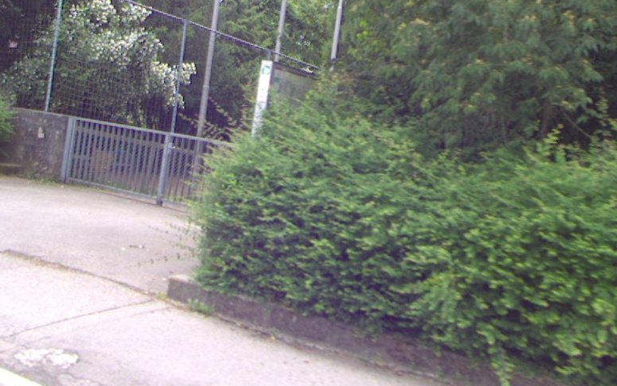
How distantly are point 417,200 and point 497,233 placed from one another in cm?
59

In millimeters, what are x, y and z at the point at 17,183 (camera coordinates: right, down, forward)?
(-4600, -136, 11970)

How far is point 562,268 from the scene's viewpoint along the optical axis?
488cm

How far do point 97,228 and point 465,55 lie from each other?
459cm

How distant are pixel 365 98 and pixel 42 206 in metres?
4.64

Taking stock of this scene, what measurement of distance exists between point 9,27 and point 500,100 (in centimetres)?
1657

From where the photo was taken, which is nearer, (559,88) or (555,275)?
(555,275)

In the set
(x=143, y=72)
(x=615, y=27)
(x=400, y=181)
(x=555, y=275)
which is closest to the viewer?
(x=555, y=275)

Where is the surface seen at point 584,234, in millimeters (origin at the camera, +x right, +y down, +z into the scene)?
(1584, 216, 4818)

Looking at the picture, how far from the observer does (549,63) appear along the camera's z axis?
5.59m

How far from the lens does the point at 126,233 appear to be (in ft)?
28.3

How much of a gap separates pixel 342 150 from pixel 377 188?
0.37m

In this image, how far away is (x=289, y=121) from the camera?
617cm

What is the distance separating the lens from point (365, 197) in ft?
17.6

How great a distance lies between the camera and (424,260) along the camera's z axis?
5091 millimetres

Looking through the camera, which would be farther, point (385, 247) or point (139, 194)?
point (139, 194)

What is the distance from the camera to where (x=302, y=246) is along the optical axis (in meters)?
5.78

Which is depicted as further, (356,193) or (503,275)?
(356,193)

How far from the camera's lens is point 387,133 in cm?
622

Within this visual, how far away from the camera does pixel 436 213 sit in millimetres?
5232

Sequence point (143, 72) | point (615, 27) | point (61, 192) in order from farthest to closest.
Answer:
point (143, 72)
point (61, 192)
point (615, 27)

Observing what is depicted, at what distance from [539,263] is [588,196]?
1.60ft

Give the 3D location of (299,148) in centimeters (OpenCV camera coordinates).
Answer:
(-8, -32, 580)
